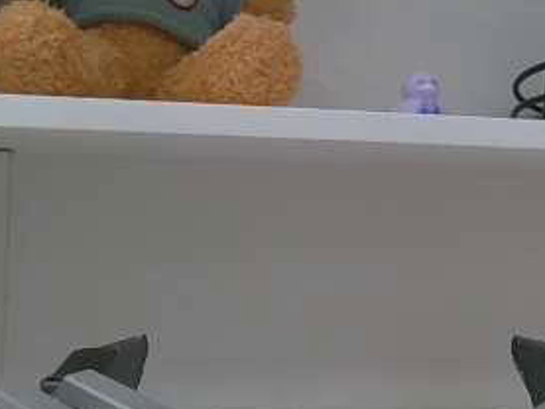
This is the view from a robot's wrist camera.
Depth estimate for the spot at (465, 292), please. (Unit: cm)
Maybe 70 cm.
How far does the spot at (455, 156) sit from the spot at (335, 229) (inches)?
Close to 7 in.
